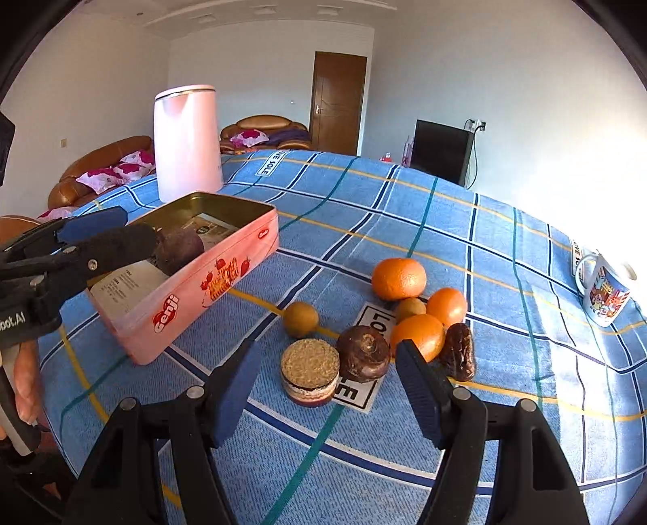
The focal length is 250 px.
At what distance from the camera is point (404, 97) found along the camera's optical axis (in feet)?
7.23

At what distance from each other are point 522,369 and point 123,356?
32.9 cm

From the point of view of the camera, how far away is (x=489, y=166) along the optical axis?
120.5 centimetres

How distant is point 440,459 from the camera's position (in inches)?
4.23

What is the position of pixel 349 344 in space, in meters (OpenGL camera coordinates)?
(0.014, -0.041, -0.149)

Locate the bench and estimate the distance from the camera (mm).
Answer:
[485,263], 285 mm

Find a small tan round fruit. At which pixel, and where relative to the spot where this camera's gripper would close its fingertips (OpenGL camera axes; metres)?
(300, 318), offset (-0.019, 0.008, -0.041)

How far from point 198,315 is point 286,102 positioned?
14.358 ft

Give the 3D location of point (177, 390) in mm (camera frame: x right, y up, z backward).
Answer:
(-98, -74, -131)

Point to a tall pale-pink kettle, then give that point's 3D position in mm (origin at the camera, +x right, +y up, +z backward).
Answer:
[187, 143], at (-237, 230, -331)

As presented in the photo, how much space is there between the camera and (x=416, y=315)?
180mm

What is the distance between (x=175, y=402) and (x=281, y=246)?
0.23 metres

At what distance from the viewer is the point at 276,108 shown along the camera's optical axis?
3.39 metres

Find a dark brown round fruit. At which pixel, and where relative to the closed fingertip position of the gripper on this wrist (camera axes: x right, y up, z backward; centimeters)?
(364, 357), offset (2.2, -1.1, -1.5)

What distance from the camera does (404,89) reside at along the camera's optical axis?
7.067ft

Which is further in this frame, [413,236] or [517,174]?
[517,174]

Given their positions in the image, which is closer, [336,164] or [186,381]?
[186,381]

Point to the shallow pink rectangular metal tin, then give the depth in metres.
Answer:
(210, 282), 0.188 metres

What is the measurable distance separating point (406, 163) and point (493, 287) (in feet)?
7.48

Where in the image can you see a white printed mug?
(604, 292)

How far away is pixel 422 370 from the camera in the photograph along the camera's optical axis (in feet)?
0.29

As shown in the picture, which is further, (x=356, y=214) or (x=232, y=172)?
(x=232, y=172)

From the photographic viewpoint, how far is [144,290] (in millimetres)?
199
